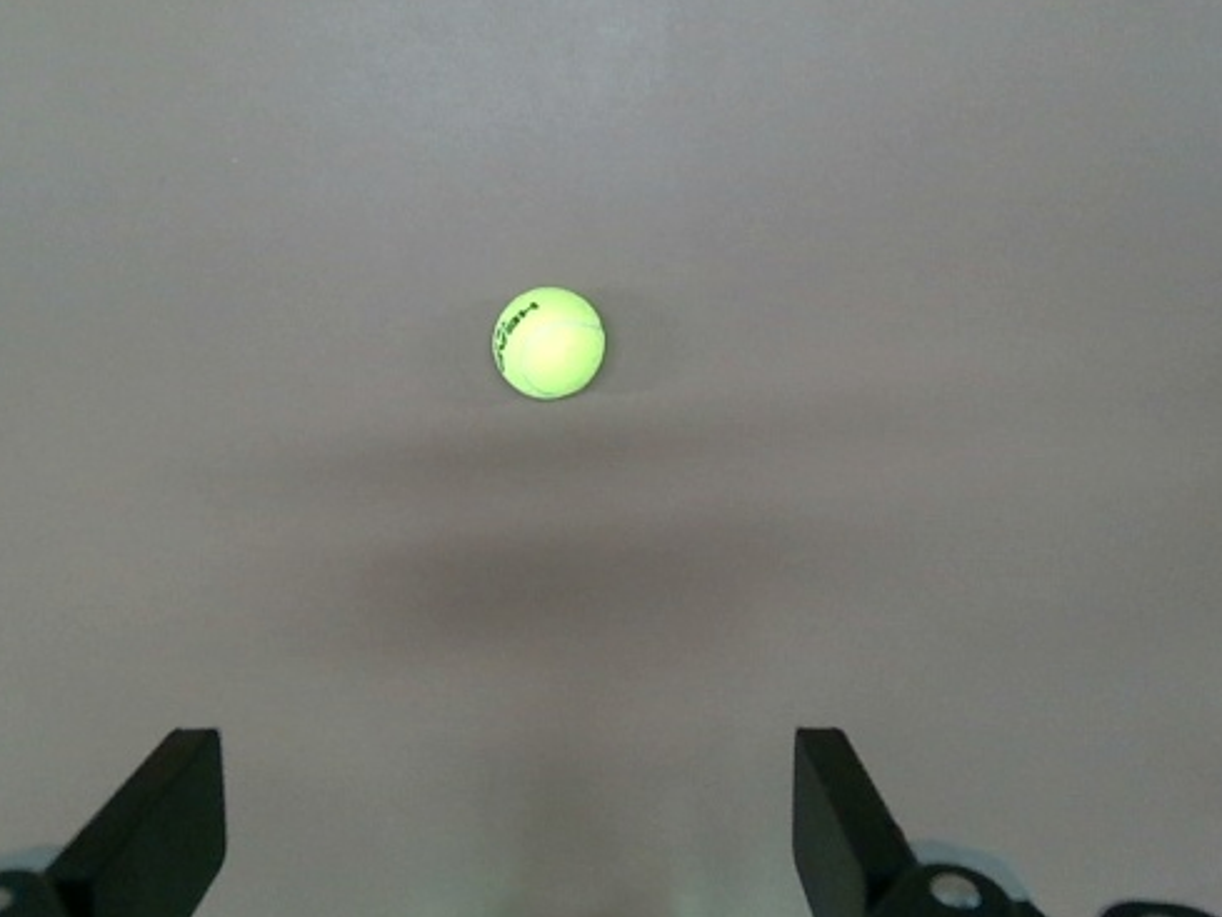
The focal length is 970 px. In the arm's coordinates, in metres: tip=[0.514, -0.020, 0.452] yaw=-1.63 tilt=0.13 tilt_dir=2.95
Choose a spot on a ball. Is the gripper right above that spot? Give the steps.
Ball: at (551, 331)
Spot straight below the gripper: (565, 336)
Gap right in the picture ≈ -0.008 m
Gap up in the picture ≈ 0.003 m
Picture right, in the arm's axes = (cos(yaw), sin(yaw)) = (cos(-1.63), sin(-1.63)) = (-0.059, -0.998)
Picture up, in the arm's axes = (-sin(yaw), cos(yaw)) = (0.998, -0.059)
Move = gap right * picture right + gap up * picture up = -0.008 * (-0.059, -0.998) + 0.003 * (0.998, -0.059) = (0.003, 0.008) m
Goal = tip + move = (0.514, -0.020) + (0.003, 0.008) = (0.517, -0.012) m
Length of the move = sqrt(0.003^2 + 0.008^2) = 0.009 m
Lined up (within 0.02 m)? 0.009 < 0.02, so yes
